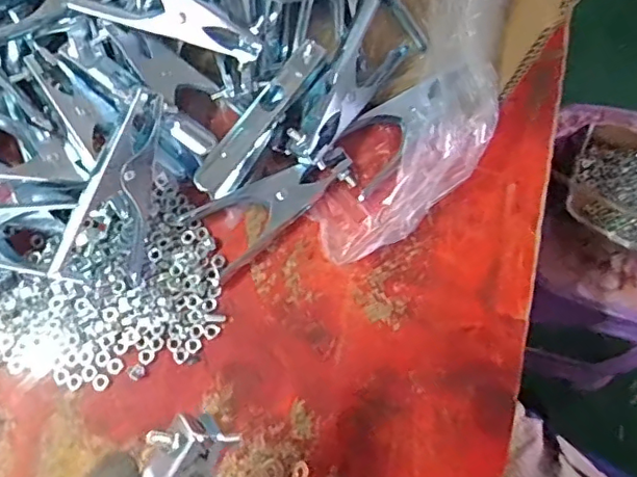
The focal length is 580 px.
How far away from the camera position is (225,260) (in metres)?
0.444

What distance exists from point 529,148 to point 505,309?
13.1cm

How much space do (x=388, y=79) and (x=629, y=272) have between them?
0.516m

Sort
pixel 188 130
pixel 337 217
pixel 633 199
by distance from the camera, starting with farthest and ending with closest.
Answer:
pixel 633 199 → pixel 337 217 → pixel 188 130

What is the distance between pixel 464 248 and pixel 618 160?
514mm

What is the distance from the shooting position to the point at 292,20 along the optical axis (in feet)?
1.492

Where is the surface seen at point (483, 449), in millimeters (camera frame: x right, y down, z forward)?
(113, 142, 417)

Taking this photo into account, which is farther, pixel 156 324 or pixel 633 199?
pixel 633 199

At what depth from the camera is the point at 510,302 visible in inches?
17.37

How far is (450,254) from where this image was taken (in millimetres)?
443

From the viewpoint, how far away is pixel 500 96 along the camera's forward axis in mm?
415

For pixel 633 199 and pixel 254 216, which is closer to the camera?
pixel 254 216

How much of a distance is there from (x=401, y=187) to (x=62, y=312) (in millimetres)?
259

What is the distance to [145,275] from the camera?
0.429 m

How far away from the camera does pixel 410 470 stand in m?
0.418

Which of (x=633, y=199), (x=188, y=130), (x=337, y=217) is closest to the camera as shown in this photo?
(x=188, y=130)

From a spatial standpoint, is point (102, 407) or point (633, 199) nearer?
point (102, 407)

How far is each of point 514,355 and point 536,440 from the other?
173 millimetres

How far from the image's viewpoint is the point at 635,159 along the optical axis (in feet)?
2.695

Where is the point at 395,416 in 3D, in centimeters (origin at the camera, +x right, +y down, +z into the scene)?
(5.4, 12.2, 42.3)

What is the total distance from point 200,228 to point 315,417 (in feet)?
0.524

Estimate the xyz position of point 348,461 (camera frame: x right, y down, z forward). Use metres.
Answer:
(0.020, 0.150, 0.416)

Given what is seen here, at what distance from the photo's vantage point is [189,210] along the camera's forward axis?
446 millimetres
